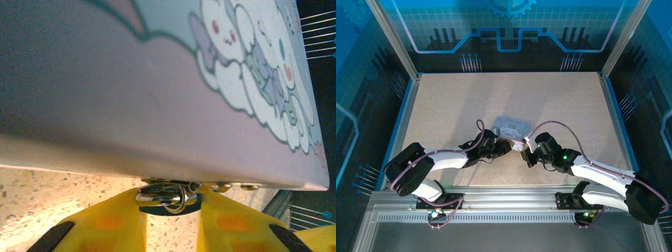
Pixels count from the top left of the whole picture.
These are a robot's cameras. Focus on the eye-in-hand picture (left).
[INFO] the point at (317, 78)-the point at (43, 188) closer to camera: The point at (43, 188).
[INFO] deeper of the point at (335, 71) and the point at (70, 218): The point at (335, 71).
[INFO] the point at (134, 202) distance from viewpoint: 0.076 m.
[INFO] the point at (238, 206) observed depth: 0.073 m.
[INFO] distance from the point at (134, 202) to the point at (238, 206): 0.038 m.
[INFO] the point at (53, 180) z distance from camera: 0.108 m.
